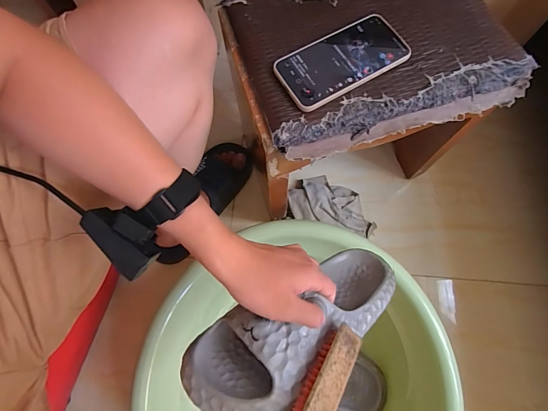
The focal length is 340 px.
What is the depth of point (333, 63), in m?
0.422
